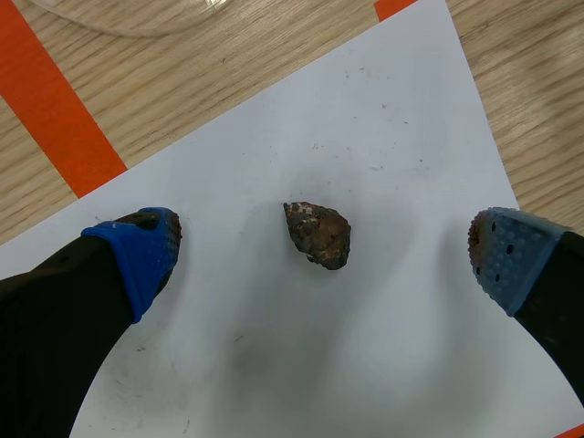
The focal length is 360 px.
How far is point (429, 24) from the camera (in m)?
0.117
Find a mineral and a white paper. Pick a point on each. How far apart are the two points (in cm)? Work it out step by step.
Mineral: at (317, 234), depth ~ 10.8 cm
White paper: at (383, 128), depth ~ 12.5 cm
Gap in the image plane ~ 4.4 cm
Depth gap = 12.5 - 10.8 = 1.7 cm
Distance = sqrt(gap in the image plane**2 + depth gap**2) = sqrt(4.4**2 + 1.7**2) = 4.7 cm
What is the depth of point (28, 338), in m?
0.061
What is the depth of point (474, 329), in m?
0.151
